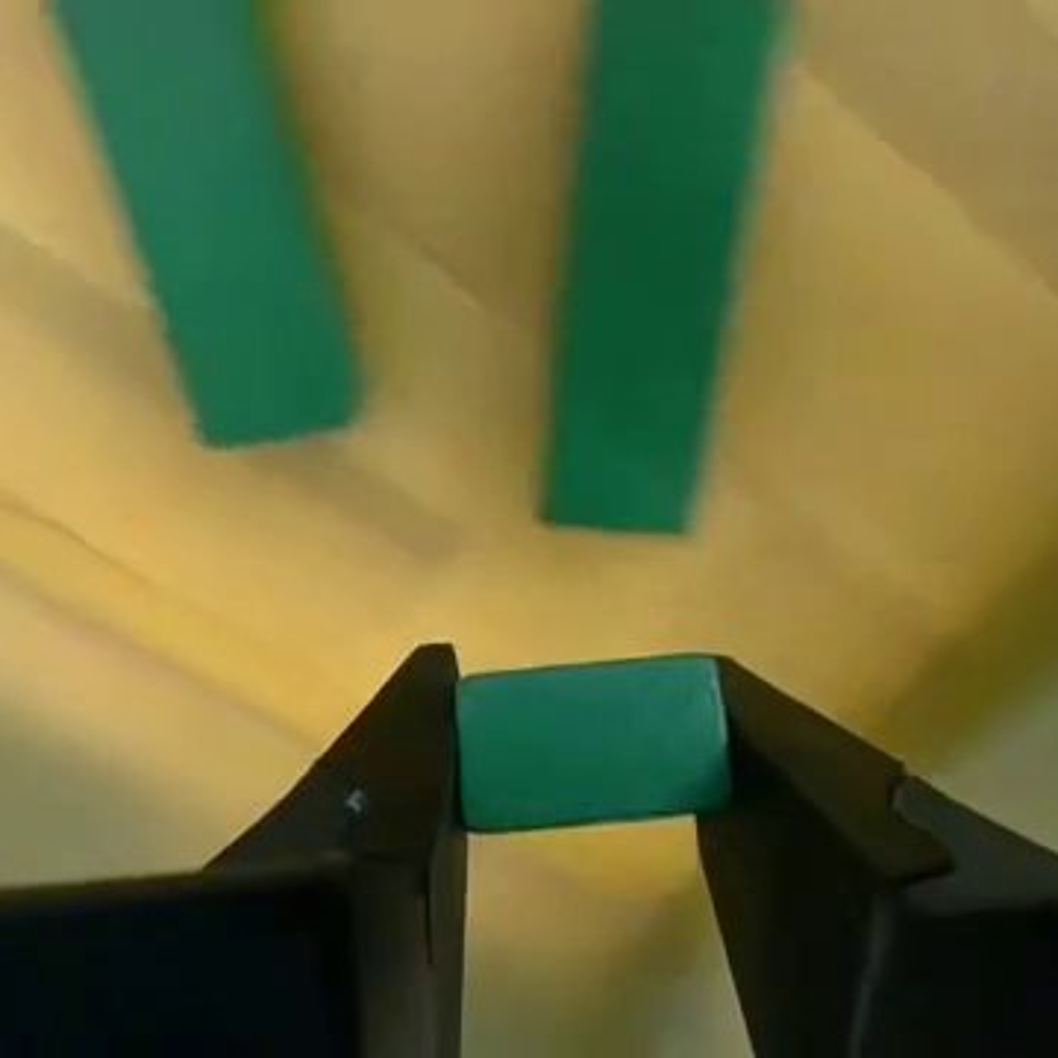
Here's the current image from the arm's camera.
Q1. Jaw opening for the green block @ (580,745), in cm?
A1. 1.4

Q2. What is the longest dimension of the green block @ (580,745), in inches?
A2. 1.0

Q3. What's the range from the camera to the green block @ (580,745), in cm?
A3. 8.5

